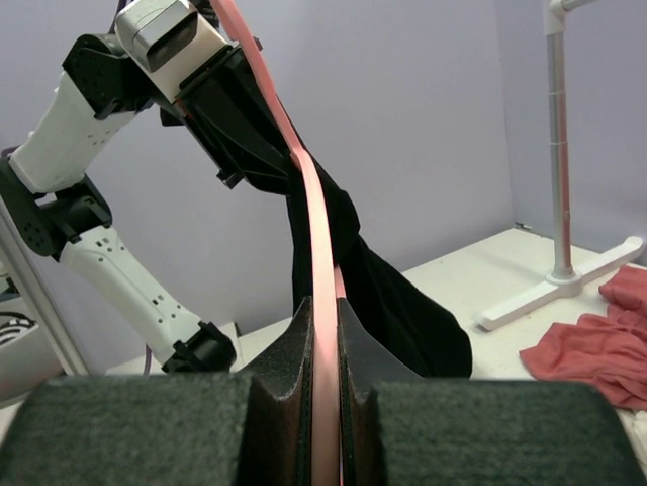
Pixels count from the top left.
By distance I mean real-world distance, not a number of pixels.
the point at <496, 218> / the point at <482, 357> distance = 53 cm.
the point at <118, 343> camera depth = 80 cm.
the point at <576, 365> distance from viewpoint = 50 cm.
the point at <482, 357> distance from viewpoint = 58 cm.
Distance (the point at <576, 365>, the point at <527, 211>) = 55 cm.
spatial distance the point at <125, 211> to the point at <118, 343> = 27 cm.
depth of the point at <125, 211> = 73 cm.
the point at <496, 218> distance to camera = 100 cm.
